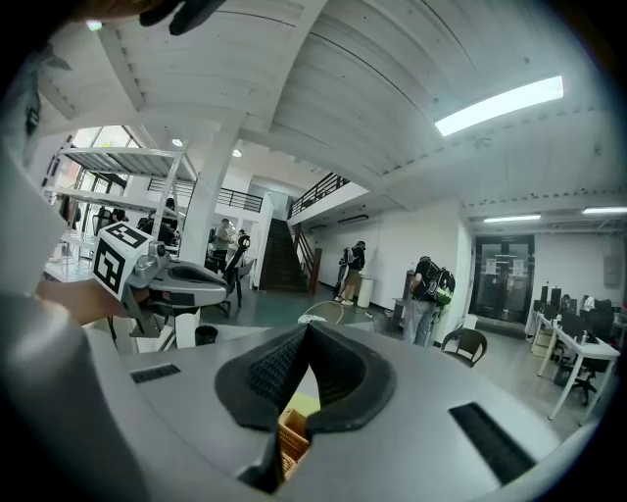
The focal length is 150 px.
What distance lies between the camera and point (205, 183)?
4.205 feet

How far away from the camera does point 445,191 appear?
2.15 meters

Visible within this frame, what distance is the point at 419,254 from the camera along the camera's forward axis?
2.66 m

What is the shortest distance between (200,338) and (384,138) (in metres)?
3.20

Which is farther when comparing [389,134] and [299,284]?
[299,284]

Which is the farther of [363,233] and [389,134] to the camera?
[363,233]

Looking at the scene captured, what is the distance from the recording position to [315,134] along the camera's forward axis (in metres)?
1.74

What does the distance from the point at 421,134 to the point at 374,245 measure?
9.314 feet

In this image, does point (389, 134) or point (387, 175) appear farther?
point (387, 175)

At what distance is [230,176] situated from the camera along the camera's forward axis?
6131 mm

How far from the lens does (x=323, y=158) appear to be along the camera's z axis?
1905mm

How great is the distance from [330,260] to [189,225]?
4635 mm

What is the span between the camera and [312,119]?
1479mm

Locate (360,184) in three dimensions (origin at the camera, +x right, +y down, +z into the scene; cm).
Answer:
(83.0, -109.8, 240.3)

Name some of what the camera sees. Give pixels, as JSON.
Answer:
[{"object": "box", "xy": [292, 438]}]

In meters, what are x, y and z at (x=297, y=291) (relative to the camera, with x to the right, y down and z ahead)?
(-0.407, 1.180, 3.857)

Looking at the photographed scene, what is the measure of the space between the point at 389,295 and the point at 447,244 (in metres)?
1.66

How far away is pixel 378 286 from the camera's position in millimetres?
3436
